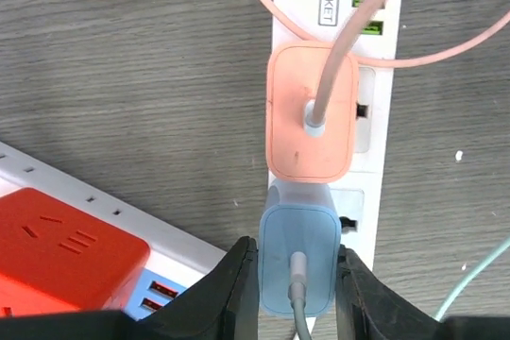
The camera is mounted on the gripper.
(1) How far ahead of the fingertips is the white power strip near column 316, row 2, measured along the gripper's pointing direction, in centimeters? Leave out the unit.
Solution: 7.6
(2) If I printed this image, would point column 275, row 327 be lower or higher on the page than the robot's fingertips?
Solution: Lower
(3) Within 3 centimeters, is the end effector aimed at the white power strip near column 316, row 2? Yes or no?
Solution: No
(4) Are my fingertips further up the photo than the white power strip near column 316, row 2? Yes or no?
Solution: No
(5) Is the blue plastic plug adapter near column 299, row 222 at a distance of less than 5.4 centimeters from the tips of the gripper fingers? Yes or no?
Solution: Yes
